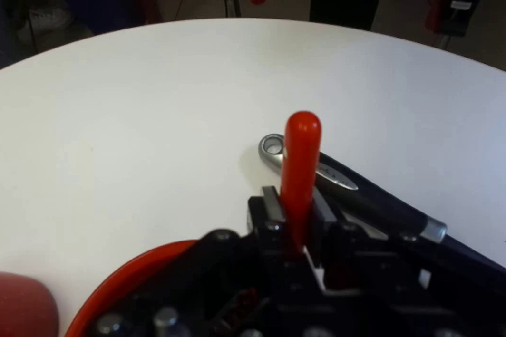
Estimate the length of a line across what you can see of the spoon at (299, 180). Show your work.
Physical size: about 1.3 cm
Edges: (281, 179), (314, 182)
Size in pixels = sqrt((314 - 281)^2 + (182 - 179)^2) = 33 px
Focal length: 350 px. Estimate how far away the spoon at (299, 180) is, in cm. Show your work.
Depth = focal length * physical size / size in pixels = 350 * 1.3 / 33 = 13.8 cm
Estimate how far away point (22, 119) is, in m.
0.34
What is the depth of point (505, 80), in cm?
25.9
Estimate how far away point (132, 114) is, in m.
0.31
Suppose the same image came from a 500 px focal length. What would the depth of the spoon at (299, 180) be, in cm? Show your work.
Depth = focal length * physical size / size in pixels = 500 * 1.3 / 33 = 19.7 cm
